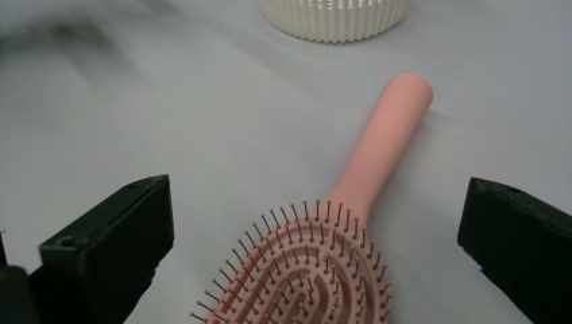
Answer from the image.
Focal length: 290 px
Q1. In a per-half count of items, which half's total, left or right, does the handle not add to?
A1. Left

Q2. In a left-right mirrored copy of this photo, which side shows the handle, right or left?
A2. Left

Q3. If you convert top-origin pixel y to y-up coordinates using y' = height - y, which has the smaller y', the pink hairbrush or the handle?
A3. The pink hairbrush

